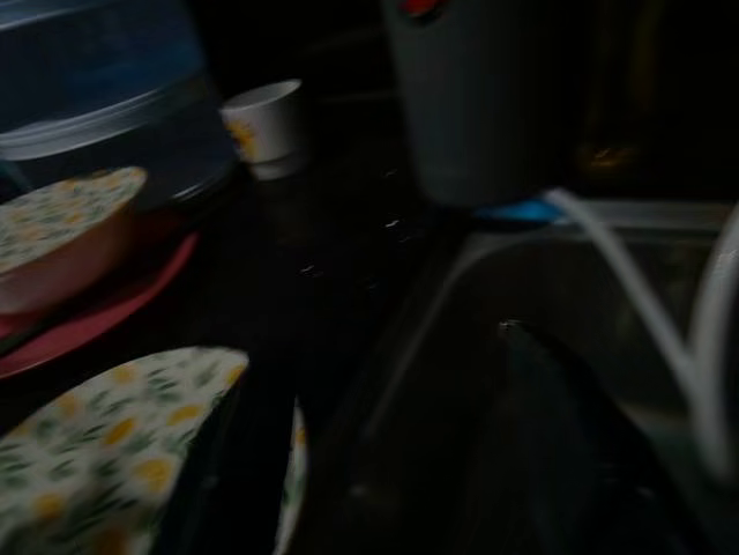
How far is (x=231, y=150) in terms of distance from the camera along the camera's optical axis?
546 millimetres

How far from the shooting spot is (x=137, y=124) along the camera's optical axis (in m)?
0.467

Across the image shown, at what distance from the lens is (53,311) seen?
35.7 cm

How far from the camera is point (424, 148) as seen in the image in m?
0.332

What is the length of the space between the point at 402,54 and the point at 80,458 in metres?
0.299

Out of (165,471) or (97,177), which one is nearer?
(165,471)

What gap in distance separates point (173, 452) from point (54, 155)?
0.363 meters

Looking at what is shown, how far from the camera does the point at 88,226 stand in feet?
1.266

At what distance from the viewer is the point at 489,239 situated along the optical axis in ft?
1.191

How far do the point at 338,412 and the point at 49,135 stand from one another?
0.414m

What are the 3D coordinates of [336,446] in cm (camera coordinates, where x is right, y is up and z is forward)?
(-1.7, -9.6, 24.7)

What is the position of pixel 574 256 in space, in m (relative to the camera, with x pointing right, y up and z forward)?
(0.148, 0.008, 0.336)

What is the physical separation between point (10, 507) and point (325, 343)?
0.574ft

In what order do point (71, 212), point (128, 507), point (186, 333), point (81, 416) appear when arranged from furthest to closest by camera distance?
point (71, 212), point (186, 333), point (81, 416), point (128, 507)

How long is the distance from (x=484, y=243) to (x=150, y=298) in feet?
0.840

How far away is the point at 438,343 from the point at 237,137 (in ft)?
1.034

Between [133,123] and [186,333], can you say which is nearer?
[186,333]

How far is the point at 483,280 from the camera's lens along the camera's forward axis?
13.60 inches

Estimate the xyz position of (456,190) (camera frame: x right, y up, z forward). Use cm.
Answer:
(6.4, 5.6, 34.0)

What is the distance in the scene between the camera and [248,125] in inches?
18.61

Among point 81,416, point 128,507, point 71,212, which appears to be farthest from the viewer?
point 71,212

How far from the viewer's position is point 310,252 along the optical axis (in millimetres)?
391

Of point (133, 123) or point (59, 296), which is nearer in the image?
point (59, 296)
